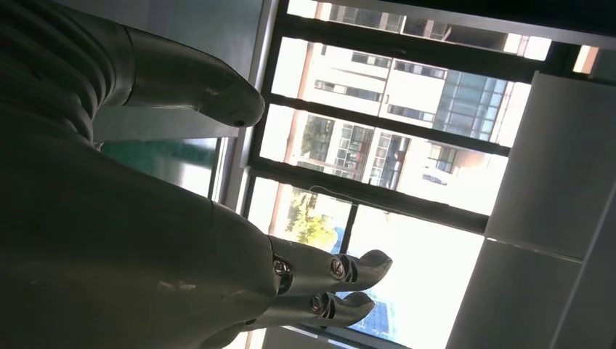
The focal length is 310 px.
Checking the surface at (146, 126) against the surface at (354, 138), the one with less depth is the surface at (146, 126).
The estimated depth of the surface at (402, 121) from the camera is 8ft.
Straight-line distance, the surface at (204, 178) to the surface at (402, 121): 6ft.
From where the picture was taken, the surface at (334, 46) is about 8ft away.
